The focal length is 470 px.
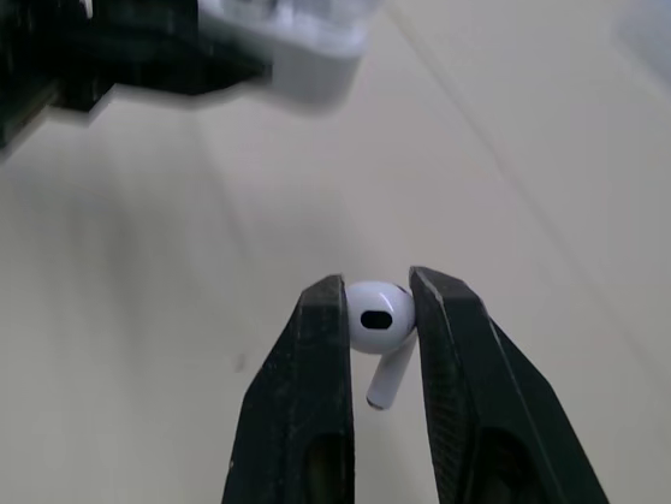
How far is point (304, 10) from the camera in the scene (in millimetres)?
139

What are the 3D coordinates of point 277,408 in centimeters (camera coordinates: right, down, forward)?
(-0.8, 2.1, 6.4)

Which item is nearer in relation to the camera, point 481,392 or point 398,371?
point 481,392

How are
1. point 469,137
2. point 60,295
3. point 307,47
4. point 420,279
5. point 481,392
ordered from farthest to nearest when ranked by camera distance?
1. point 469,137
2. point 60,295
3. point 307,47
4. point 420,279
5. point 481,392

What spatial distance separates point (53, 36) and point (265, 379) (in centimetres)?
13.9

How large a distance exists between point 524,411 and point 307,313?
3.6 cm

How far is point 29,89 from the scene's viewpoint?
0.485 feet

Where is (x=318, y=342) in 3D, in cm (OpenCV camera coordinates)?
(-0.3, 1.4, 7.2)

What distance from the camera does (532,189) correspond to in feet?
1.039

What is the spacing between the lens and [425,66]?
1.182 feet

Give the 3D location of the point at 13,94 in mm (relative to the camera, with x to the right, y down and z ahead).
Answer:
(-101, -49, 146)

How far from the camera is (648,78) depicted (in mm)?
414

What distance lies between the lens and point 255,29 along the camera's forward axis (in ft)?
0.455

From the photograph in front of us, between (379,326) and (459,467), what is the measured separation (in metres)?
0.030

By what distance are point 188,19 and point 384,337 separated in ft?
0.391

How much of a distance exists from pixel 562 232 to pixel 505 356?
26.6cm

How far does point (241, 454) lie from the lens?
6.0 cm

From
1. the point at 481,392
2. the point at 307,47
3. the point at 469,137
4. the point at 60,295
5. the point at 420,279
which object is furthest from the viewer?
the point at 469,137

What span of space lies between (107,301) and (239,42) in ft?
0.463

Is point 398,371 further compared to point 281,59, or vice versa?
point 281,59

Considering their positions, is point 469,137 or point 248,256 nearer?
point 248,256

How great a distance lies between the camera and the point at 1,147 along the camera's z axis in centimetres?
14.3

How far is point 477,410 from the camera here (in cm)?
6.2
